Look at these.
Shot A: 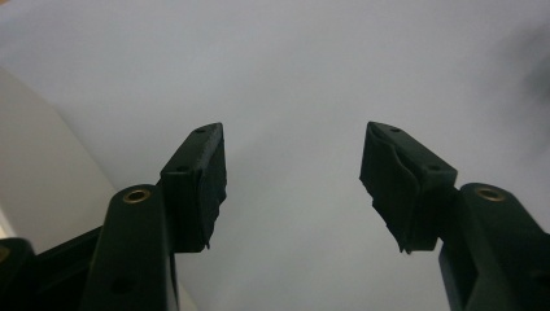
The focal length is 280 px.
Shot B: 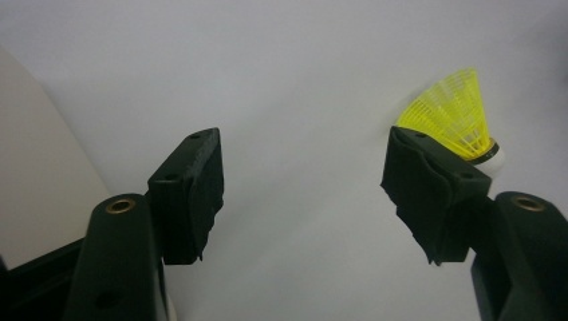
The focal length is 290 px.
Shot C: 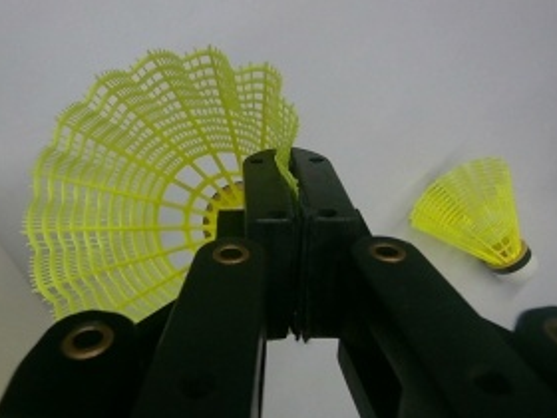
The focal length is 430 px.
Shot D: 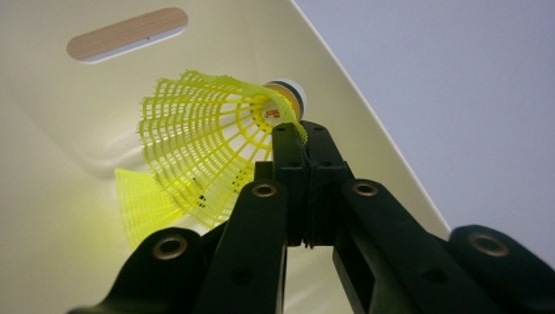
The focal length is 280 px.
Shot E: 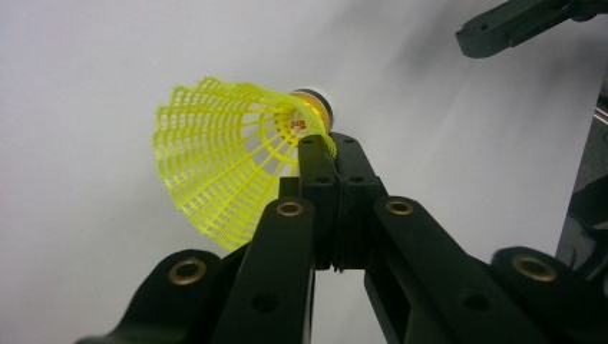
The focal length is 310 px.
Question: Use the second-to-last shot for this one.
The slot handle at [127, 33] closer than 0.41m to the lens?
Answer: Yes

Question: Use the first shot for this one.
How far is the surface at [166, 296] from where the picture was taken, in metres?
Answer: 0.049m

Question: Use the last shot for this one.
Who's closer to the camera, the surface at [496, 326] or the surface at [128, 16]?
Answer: The surface at [496, 326]

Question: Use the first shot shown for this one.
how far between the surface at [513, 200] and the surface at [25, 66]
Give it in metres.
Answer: 0.336m

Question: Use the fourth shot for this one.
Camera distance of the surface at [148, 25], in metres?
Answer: 0.204m

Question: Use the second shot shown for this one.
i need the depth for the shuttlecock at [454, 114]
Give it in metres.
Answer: 0.200m

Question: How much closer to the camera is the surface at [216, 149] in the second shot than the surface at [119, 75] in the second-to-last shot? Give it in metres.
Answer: 0.128m

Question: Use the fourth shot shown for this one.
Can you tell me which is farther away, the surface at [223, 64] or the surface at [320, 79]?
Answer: The surface at [320, 79]

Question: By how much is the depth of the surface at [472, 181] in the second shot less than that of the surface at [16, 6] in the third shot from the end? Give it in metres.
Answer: 0.207m

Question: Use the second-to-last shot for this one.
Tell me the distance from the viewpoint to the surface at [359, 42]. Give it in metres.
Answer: 0.346m

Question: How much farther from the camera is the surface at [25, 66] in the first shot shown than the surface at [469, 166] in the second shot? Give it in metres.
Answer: 0.162m

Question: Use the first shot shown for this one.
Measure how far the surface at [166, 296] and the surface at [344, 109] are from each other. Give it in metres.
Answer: 0.241m

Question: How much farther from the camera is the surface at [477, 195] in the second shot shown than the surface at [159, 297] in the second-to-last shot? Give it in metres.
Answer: 0.024m

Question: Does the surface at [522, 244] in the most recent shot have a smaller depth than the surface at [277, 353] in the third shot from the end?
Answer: Yes

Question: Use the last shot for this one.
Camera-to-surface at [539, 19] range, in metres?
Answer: 0.130m

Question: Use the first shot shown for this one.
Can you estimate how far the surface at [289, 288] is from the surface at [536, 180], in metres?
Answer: 0.255m

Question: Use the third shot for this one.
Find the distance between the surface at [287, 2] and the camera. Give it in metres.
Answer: 0.331m

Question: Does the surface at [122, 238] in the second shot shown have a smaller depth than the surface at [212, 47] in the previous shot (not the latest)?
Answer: Yes

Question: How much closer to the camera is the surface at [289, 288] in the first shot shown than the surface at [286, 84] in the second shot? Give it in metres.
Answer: 0.039m

